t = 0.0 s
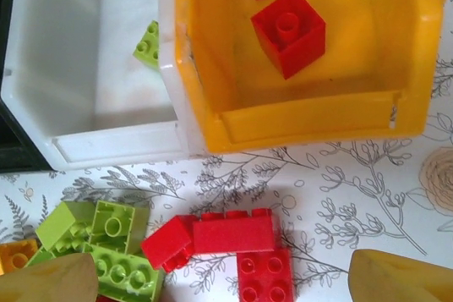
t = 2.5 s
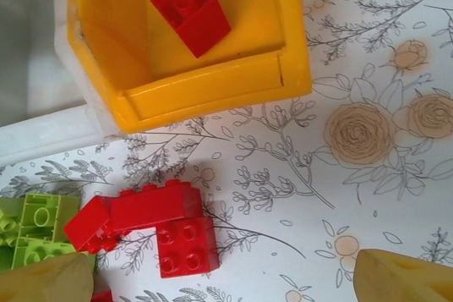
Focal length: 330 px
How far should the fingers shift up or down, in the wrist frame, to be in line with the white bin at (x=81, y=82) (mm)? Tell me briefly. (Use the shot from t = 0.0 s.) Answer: Go 2 mm up.
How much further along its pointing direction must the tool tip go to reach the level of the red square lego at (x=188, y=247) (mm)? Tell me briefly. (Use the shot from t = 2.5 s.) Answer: I'd say 79 mm.
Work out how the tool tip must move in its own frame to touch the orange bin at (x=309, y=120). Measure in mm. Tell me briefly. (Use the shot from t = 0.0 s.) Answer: Estimate: 49 mm to the right, 5 mm up and 99 mm forward.
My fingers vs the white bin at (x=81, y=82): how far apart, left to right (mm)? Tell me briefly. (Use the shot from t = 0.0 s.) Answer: Best guess: 111 mm to the left.
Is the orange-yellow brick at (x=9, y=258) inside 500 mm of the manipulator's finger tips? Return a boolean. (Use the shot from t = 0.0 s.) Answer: true
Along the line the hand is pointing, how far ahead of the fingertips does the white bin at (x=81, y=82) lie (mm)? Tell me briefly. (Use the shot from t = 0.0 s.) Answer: That'd be 192 mm.
